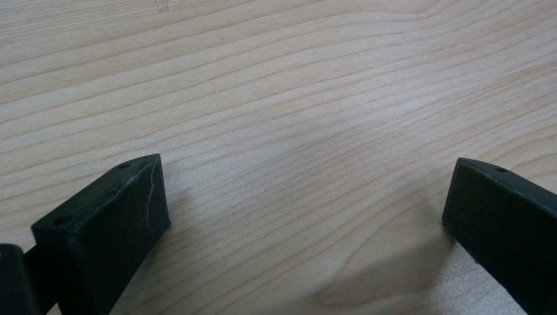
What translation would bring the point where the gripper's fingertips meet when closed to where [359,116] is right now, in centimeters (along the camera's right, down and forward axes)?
(2.3, -2.4, 0.1)

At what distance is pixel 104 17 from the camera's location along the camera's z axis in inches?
5.36

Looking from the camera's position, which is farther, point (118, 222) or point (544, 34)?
point (544, 34)

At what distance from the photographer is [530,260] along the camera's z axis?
61 millimetres

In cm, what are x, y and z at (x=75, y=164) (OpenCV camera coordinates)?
(-7.6, 0.3, 10.5)

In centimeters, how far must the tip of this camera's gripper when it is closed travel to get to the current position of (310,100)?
3.1

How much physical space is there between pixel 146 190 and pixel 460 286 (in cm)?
9.9

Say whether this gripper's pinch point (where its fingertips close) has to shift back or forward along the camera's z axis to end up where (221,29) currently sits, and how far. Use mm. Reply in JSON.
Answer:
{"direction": "forward", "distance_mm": 19}

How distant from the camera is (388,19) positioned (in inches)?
5.35

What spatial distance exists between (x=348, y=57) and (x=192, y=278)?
0.355ft

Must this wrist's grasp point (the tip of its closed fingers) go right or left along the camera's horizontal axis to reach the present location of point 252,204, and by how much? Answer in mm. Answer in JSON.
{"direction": "left", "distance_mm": 19}

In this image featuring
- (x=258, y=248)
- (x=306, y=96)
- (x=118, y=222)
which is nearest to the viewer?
(x=118, y=222)

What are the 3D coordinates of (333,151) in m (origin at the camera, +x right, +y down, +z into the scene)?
(0.021, -0.002, 0.108)

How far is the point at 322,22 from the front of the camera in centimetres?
13.5

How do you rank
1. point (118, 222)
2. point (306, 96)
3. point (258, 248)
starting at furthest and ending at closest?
point (306, 96), point (258, 248), point (118, 222)

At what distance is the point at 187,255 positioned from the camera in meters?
0.093

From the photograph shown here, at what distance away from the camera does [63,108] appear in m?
0.115

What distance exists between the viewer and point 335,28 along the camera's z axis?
134 mm

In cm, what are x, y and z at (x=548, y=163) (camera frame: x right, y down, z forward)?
(10.1, 0.2, 10.6)

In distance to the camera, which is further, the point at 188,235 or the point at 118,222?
the point at 188,235

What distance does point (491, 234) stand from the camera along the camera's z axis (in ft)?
0.230

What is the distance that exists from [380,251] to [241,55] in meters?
0.097

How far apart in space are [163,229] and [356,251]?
6.2 centimetres

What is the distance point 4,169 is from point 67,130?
25mm

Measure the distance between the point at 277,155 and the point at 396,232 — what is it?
0.049 meters

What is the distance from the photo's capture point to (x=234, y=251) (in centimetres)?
9.4

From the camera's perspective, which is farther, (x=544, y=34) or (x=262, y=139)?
(x=544, y=34)
